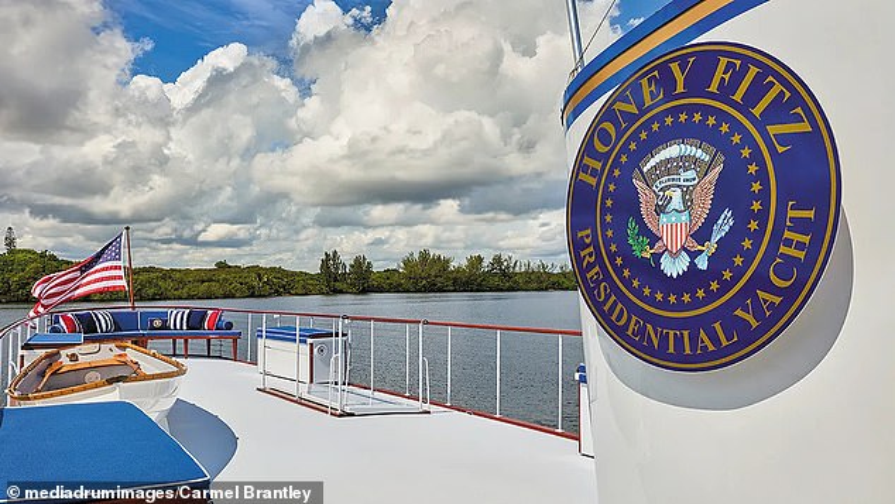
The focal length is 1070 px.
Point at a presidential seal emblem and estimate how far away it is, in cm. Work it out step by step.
Position in the image: (703, 206)
Opposite edges: (667, 367), (743, 45)
Span in pixels = sqrt((743 - 667)^2 + (367 - 45)^2) = 331 px
Real span: about 115.6 cm
Depth = focal length * real span / span in pixels = 1070 * 115.6 / 331 = 373.7 cm
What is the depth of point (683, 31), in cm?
381.7
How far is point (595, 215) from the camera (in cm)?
409.2
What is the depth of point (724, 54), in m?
3.703
